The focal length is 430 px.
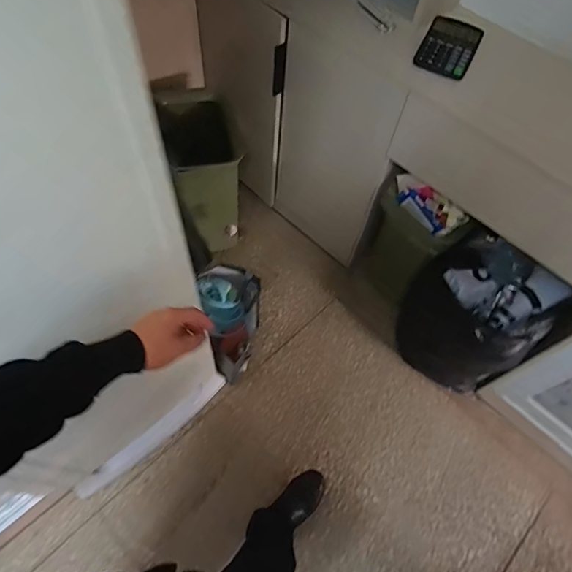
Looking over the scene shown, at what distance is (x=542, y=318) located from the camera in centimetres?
104.4

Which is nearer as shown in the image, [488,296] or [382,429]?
[488,296]

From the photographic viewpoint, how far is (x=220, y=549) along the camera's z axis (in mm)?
1213

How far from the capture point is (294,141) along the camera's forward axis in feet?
5.33

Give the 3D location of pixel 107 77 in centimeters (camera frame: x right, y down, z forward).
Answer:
(-18.1, -21.1, 43.3)

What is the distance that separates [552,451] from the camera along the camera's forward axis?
4.569 ft

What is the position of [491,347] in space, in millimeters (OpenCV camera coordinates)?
(526, 157, 1105)

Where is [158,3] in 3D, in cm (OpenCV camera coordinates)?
(-35.5, -79.0, 119.6)

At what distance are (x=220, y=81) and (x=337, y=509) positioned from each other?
153.6cm

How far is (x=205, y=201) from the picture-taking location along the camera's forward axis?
1.37 meters

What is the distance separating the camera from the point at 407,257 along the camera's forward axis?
155.3cm

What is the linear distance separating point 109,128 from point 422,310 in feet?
3.89

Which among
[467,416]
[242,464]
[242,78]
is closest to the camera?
[242,464]

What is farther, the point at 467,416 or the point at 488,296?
the point at 467,416

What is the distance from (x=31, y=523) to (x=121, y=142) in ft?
3.83

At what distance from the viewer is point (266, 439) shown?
4.410 feet

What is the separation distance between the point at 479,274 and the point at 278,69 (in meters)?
0.79

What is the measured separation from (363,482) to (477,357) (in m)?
0.52

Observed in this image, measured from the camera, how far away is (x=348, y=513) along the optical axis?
1274 mm

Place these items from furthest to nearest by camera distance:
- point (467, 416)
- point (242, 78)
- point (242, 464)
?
1. point (242, 78)
2. point (467, 416)
3. point (242, 464)

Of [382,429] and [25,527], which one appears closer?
[25,527]

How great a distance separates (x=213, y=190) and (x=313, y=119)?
492 mm

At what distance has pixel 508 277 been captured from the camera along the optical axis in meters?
1.19
